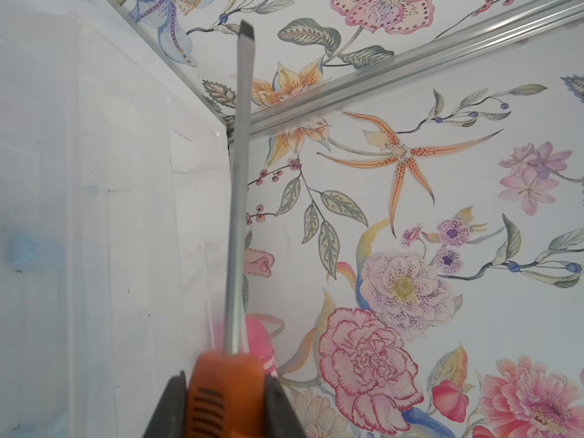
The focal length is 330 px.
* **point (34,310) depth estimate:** 19.0 centimeters.
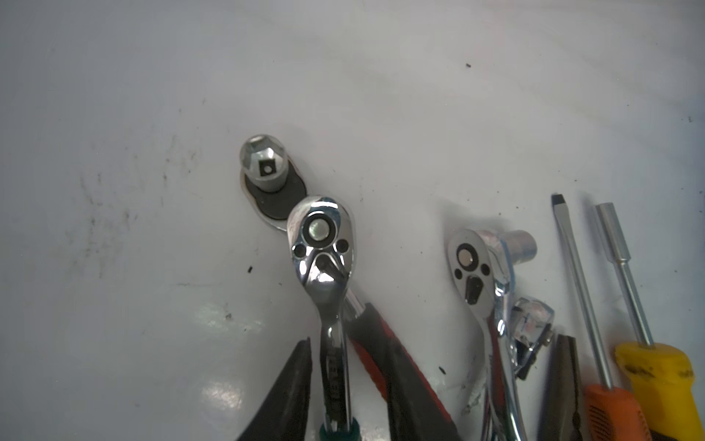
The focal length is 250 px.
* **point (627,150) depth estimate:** 17.0 centimeters.
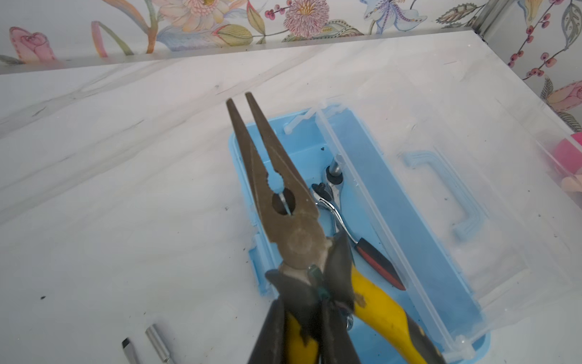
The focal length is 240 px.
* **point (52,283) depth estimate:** 25.4 centimeters.
